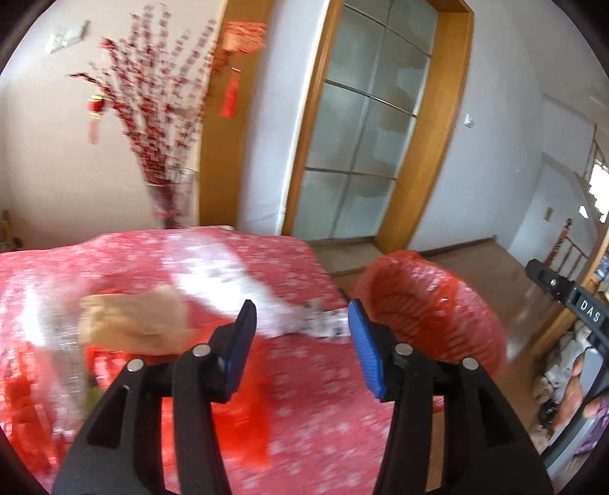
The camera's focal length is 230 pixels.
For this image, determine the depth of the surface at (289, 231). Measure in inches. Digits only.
41.3

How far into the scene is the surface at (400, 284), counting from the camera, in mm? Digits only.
411

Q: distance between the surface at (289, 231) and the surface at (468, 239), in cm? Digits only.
230.3

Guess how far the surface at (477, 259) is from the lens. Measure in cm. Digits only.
218.3

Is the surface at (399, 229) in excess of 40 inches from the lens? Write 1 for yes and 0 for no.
1

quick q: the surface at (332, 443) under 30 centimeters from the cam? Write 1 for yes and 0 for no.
1

